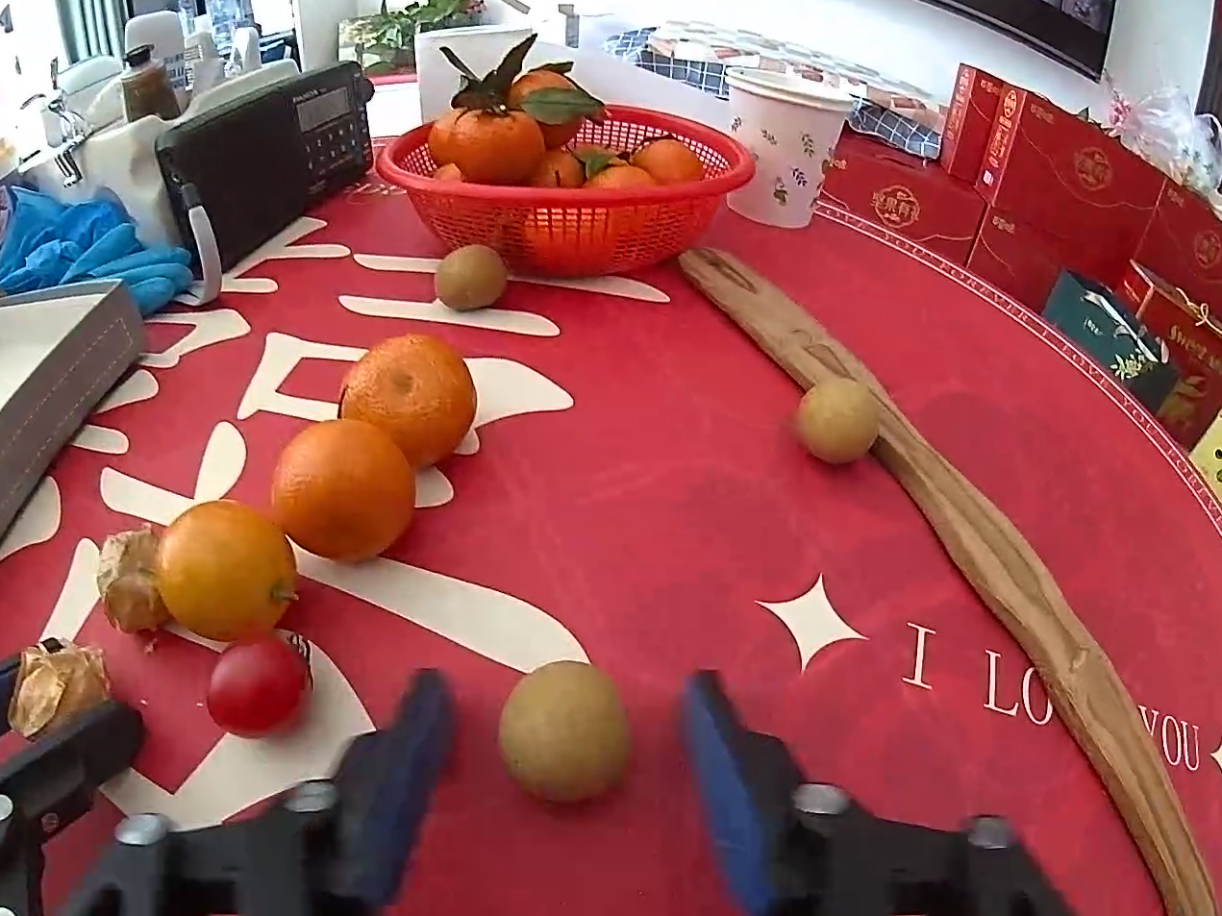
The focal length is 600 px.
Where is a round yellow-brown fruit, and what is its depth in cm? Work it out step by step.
Position in the image: (562, 736)
Opposite edges: (501, 752), (625, 714)
Size in pixels = √((625 − 501)² + (752 − 714)²) = 130 px
Physical size ≈ 2.4 cm
Depth = focal length × physical size ÷ size in pixels = 600 × 2.4 ÷ 130 = 11.1 cm
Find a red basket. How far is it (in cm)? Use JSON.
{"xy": [541, 228], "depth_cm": 20.1}
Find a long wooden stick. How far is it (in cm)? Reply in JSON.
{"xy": [995, 557], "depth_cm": 14.2}
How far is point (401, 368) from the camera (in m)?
0.15
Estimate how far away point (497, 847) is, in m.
0.11
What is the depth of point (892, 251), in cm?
28.4
